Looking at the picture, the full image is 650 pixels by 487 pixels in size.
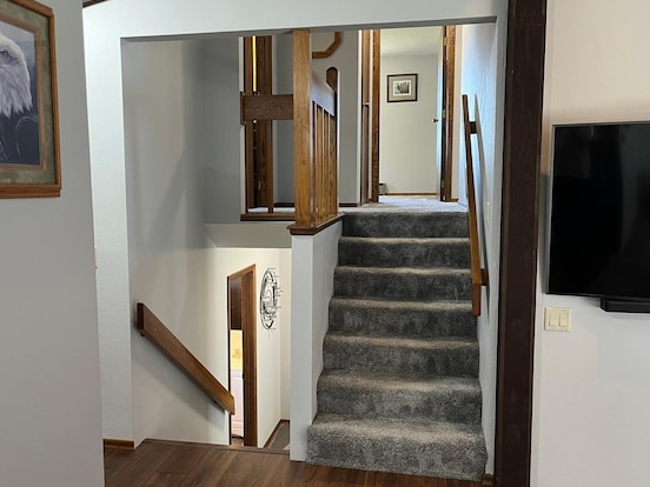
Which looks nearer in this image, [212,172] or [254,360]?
[212,172]

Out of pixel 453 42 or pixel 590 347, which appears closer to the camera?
pixel 590 347

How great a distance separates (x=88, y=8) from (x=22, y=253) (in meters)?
1.94

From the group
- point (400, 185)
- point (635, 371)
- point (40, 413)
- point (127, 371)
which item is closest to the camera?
point (40, 413)

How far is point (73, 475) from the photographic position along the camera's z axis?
5.43 ft

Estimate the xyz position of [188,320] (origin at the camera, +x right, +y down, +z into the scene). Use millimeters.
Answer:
(-1022, 579, 3945)

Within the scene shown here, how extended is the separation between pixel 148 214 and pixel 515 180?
83.2 inches

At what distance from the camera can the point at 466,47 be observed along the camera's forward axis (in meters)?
4.20

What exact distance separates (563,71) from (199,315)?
3.04 m

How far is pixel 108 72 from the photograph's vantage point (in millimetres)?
2849

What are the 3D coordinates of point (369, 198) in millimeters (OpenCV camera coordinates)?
(534, -551, 6396)

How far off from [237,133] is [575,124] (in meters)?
2.64

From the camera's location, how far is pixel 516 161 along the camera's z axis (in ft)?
7.73

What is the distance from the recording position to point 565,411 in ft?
8.21

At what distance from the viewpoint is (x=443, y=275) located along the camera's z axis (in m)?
3.62

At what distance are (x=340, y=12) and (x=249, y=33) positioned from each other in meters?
0.50

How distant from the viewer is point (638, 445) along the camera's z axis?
245 centimetres

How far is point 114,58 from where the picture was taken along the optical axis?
2831 mm

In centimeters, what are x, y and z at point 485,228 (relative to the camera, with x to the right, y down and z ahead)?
(89, -8, 292)

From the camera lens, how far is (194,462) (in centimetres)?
287

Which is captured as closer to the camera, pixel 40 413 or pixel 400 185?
pixel 40 413

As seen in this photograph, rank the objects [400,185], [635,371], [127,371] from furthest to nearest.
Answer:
[400,185] → [127,371] → [635,371]

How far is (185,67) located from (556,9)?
97.0 inches
